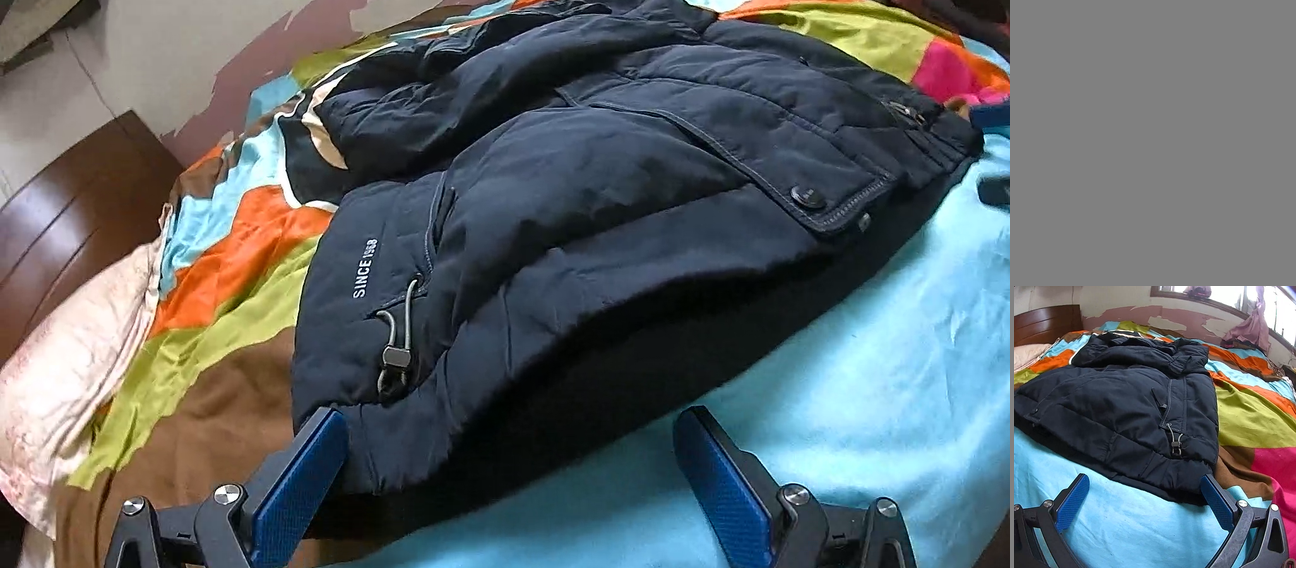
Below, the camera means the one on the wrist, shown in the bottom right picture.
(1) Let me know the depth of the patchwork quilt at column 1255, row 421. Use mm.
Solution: Close to 215 millimetres.
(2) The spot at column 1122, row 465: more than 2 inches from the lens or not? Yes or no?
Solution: Yes.
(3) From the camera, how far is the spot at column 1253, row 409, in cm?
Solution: Approximately 23.2 centimetres.
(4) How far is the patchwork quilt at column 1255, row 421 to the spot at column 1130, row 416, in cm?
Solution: Approximately 24.3 centimetres.
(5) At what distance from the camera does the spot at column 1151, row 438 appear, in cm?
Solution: 15.1 centimetres.
